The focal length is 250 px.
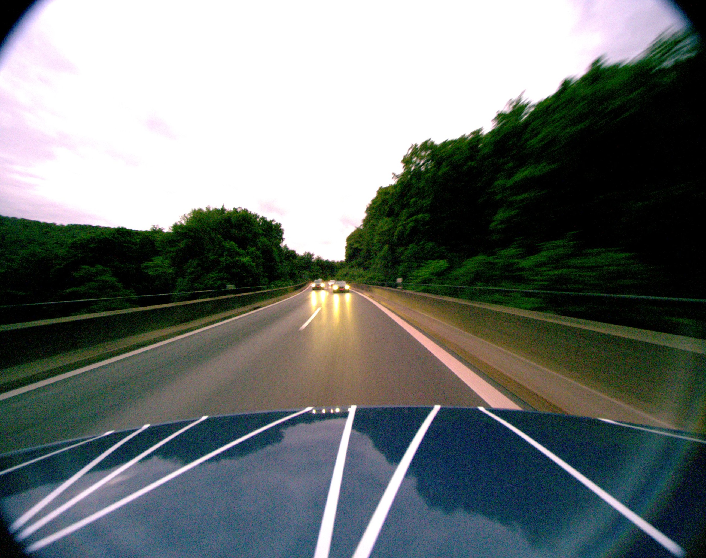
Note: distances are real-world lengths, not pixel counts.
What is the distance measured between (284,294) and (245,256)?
31.6 meters

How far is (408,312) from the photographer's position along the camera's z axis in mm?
10767

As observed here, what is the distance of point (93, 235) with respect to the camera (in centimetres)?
6898

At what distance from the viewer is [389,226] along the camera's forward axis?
189ft

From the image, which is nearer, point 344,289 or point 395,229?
point 344,289

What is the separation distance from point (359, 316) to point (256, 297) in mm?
9040

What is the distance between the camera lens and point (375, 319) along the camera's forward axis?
1023 cm

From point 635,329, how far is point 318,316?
2030 cm

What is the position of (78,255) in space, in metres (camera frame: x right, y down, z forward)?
(-74.78, -7.09, 67.16)

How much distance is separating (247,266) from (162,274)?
17.7 m

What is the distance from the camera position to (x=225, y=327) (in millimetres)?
9569

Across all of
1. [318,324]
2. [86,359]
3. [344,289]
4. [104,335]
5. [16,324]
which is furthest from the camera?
[16,324]

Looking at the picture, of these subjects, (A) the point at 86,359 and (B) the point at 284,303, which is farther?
(B) the point at 284,303

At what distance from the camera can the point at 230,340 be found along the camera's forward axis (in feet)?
24.5

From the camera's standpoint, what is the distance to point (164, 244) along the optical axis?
194 feet

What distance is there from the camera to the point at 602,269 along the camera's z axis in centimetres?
1602

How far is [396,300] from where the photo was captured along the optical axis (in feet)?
45.9

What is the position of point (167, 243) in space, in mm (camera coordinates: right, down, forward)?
(-43603, -9000, 57747)

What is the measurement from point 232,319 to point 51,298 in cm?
9820

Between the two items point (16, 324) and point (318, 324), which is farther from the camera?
point (16, 324)

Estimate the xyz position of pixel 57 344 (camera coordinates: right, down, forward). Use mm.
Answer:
(-6222, 1321, 5196)

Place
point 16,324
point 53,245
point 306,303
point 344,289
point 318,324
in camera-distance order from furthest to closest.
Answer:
point 53,245 > point 16,324 > point 344,289 > point 306,303 > point 318,324

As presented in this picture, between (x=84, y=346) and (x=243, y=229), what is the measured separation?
5878 cm
